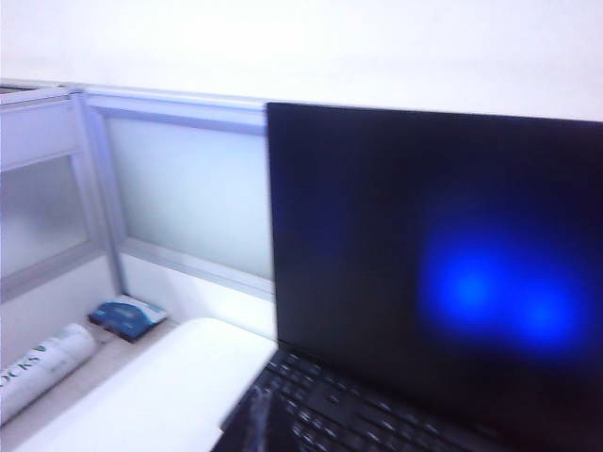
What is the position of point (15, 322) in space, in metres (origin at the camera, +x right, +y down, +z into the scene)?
(-0.504, 0.169, 0.743)

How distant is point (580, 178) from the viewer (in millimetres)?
336

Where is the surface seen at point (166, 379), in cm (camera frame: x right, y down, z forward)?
(-21.4, 23.5, 65.5)

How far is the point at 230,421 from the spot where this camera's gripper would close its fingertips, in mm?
522

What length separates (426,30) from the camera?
0.459 m

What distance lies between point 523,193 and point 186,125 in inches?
19.83

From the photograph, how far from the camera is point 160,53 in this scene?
658mm

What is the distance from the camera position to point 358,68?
0.511 metres

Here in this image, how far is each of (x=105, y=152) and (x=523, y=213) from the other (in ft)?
2.338

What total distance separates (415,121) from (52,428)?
0.602 m

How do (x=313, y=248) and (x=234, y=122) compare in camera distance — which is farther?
(x=234, y=122)

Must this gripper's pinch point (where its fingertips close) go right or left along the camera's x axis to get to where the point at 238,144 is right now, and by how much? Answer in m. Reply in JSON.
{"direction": "left", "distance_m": 0.092}

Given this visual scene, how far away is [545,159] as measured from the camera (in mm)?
343

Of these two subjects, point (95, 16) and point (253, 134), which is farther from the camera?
point (95, 16)

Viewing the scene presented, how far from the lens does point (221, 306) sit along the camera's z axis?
77.9 centimetres

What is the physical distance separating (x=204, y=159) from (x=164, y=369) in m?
0.336

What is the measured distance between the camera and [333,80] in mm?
534

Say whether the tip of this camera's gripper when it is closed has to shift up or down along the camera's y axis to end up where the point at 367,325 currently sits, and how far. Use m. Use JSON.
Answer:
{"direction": "down", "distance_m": 0.083}

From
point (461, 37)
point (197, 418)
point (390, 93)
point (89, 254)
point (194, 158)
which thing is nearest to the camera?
point (461, 37)

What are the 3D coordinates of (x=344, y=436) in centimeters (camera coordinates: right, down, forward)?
(4.5, 25.4, 51.5)

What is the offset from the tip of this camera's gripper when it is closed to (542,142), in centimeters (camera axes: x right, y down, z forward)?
(19.4, -10.2, 24.4)

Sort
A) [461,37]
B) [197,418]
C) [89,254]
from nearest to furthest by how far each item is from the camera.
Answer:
1. [461,37]
2. [197,418]
3. [89,254]

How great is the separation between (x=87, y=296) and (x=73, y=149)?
0.968ft

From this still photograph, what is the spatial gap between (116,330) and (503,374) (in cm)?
69.0

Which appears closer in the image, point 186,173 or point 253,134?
point 253,134

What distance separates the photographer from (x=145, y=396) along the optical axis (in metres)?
0.623

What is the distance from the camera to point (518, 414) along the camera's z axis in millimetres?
447
